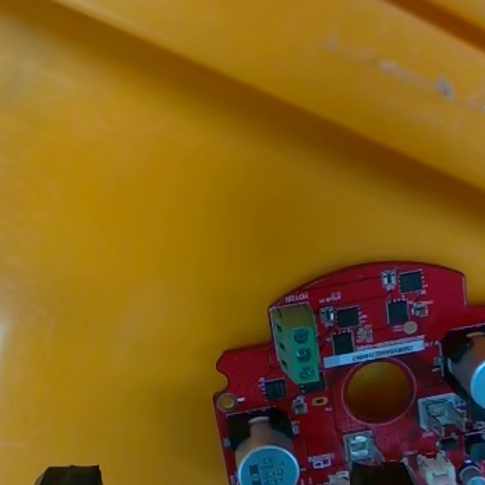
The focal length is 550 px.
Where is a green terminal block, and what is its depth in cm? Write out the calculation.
Pixel: (296, 337)
Edge pixels: (290, 305), (303, 384)
Size in pixels = √((303 − 290)² + (384 − 305)²) = 80 px
Actual size ≈ 2.0 cm
Depth = focal length × actual size / size in pixels = 550 × 2.0 / 80 = 13.8 cm
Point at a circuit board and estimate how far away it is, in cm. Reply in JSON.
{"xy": [403, 335], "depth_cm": 15.0}
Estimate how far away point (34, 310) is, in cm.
14.5
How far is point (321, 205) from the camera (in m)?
0.141
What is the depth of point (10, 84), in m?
0.125
